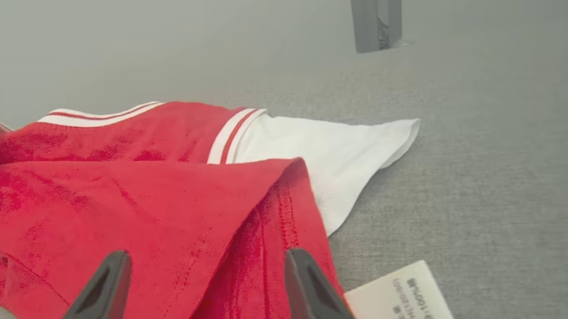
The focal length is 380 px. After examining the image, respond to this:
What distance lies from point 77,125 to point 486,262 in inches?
9.81

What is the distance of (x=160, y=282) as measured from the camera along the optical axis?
0.14 m

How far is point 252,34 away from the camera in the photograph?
645 mm

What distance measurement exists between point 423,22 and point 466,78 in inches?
15.02

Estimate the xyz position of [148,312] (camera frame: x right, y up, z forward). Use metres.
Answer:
(-0.052, -0.059, 0.136)

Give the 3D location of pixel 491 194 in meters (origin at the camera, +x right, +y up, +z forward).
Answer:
(0.090, -0.017, 0.189)

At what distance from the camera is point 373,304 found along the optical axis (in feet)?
0.45

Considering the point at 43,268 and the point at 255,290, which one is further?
the point at 43,268

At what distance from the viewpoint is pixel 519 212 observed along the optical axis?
0.18m

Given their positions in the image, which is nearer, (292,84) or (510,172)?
(510,172)

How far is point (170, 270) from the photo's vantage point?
5.79 inches

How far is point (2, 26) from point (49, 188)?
664mm

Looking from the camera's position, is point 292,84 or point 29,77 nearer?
point 292,84

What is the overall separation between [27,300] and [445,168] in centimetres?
22.4

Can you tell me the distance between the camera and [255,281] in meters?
0.15

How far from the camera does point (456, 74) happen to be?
28.8 centimetres

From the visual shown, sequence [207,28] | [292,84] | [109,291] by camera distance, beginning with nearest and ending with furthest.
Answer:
1. [109,291]
2. [292,84]
3. [207,28]

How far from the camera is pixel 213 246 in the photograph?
0.15 meters

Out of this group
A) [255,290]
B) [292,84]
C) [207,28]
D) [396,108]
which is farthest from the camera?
[207,28]

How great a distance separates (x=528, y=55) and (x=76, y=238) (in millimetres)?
302

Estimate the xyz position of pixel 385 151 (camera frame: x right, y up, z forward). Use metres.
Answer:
(0.050, 0.003, 0.213)

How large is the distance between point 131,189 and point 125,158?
0.204 feet

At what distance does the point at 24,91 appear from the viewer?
75.2 centimetres
